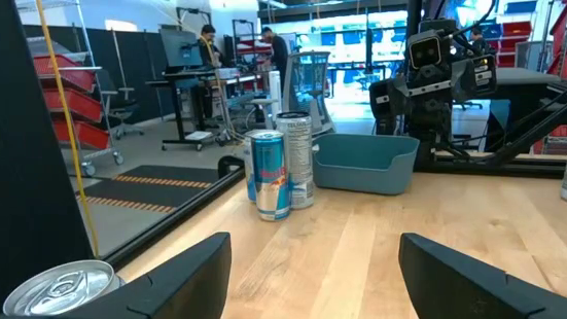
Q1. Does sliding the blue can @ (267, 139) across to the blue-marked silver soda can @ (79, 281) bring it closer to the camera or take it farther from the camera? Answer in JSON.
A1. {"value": "closer"}

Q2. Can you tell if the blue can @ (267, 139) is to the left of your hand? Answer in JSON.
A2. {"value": true}

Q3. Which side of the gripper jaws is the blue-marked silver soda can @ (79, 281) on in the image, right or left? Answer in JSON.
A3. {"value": "left"}

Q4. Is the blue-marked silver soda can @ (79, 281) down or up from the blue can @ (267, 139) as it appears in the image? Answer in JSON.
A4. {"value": "down"}

